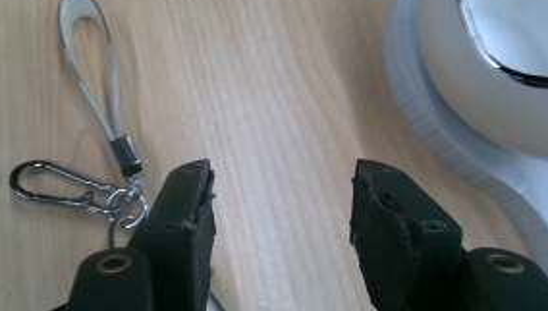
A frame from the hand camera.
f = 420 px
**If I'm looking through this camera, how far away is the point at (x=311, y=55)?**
About 8.9 inches

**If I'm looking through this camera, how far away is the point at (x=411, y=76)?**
About 8.6 inches

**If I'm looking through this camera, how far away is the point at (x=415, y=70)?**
About 8.7 inches

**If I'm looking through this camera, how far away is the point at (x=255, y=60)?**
About 8.5 inches

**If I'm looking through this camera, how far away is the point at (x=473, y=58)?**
About 6.3 inches

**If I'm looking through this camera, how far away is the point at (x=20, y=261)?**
About 6.2 inches

